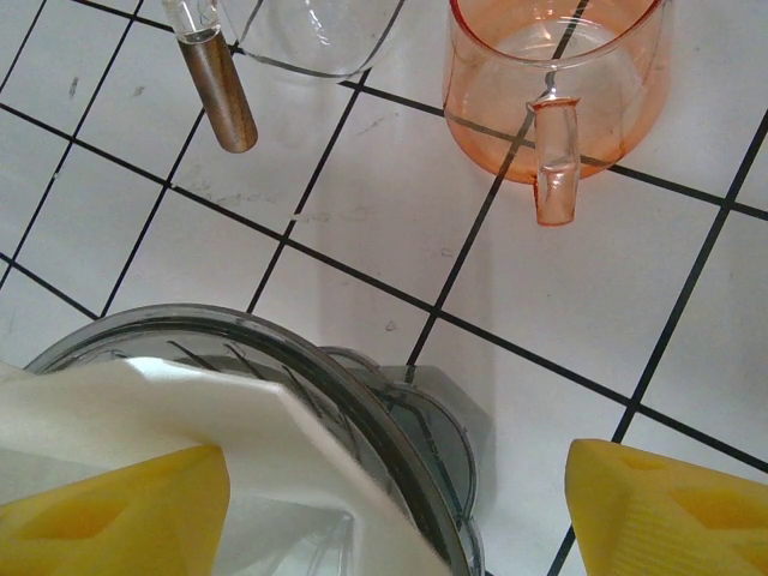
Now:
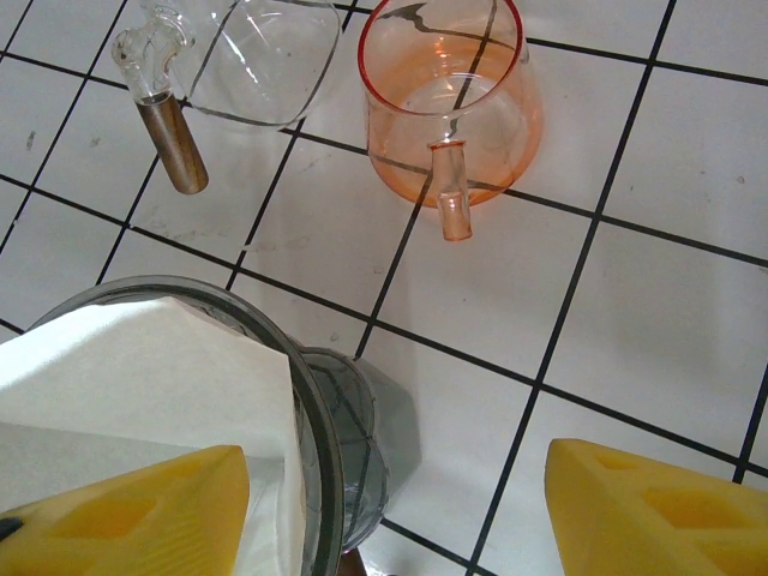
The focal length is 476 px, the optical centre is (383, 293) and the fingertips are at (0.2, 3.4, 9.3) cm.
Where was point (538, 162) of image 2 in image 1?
[655, 133]
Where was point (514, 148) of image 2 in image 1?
[629, 113]
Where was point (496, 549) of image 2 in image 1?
out of view
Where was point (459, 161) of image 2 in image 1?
[572, 126]
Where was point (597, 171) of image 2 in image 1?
[732, 146]
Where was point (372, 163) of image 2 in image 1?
[448, 125]
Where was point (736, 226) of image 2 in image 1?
out of view
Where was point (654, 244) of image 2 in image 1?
out of view
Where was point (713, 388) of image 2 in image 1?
out of view
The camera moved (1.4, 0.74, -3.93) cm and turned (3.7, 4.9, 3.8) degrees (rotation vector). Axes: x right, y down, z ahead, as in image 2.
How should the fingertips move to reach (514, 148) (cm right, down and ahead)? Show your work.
Match in image 1: (629, 113)
Lens distortion: small
Without the rotation = (629, 113) rotated by (-3.7, -4.9, -3.8) degrees = (564, 140)
Disparity in x = 564 - 514 = 50 px
Pixels from centre = 564 - 383 = 181 px
Depth = (focal length * move right - pixels from centre * move ahead) / disparity = (476 * 1.4 - 181 * (-3.93)) / 50 = (666.4 - (-711.33)) / 50 = 1377.73 / 50 = 27.6 cm
Right of the camera = (x - centre x) * depth / focal length = (514 - 383) * 27.6 / 476 = 7.6 cm
Down from the camera = (y - centre y) * depth / focal length = (148 - 293) * 27.6 / 476 = -8.4 cm
Offset = (right, down, depth) - fingertips = (7.6, -8.4, 27.6) - (0.2, 3.4, 9.3) = (7.4, -11.8, 18.3) cm
Between the fingers? no
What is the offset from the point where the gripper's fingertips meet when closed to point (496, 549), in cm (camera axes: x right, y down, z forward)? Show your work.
Match in image 1: out of view, so can't triangulate
Depth by eye: about 24.3 cm
Right of the camera = (x - centre x) * depth / focal length = (496 - 383) * 24.3 / 476 = 5.8 cm
Down from the camera = (y - centre y) * depth / focal length = (549 - 293) * 24.3 / 476 = 13.1 cm
Offset = (right, down, depth) - fingertips = (5.8, 13.1, 24.3) - (0.2, 3.4, 9.3) = (5.6, 9.7, 15.0) cm
Between the fingers? no
